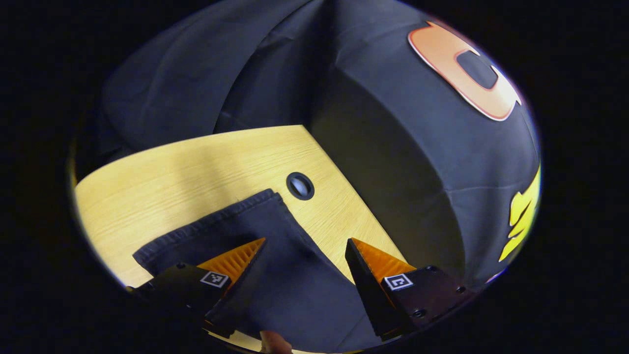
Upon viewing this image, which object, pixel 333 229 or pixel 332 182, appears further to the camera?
pixel 332 182

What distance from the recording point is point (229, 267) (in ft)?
0.269

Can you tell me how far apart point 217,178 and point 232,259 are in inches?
4.41

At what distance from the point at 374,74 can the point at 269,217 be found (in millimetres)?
367

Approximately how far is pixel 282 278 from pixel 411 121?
368 millimetres

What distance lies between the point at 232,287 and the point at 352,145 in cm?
37.9

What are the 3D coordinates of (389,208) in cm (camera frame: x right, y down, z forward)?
(20.1, 8.9, 38.4)

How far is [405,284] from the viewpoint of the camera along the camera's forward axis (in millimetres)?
57

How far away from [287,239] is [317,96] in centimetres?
38.7

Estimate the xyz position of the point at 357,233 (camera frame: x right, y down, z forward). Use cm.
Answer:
(8.4, 12.0, 28.3)

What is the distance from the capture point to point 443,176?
25.9 cm

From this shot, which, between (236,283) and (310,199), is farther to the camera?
(310,199)

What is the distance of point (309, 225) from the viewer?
217mm

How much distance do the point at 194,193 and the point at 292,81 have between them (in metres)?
0.423

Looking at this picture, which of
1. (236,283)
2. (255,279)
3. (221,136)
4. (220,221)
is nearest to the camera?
(236,283)

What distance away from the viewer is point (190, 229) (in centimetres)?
11.1

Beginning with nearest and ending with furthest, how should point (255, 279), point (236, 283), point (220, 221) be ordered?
1. point (236, 283)
2. point (255, 279)
3. point (220, 221)

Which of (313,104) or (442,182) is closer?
(442,182)

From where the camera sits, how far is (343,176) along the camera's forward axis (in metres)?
0.392

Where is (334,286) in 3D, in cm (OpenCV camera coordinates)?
(2.8, 17.1, 17.1)

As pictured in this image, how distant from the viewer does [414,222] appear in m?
0.352

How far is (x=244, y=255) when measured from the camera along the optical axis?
0.342 ft

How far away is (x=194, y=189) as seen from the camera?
135mm
